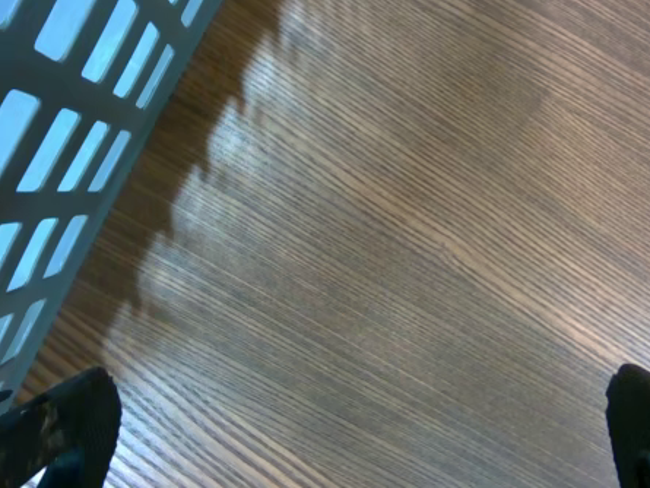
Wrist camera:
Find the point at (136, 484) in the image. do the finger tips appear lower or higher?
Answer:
higher
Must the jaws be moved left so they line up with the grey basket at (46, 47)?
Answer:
yes
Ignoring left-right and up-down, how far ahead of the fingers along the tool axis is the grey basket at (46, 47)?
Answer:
2.7 inches
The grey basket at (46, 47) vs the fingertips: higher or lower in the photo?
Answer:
higher
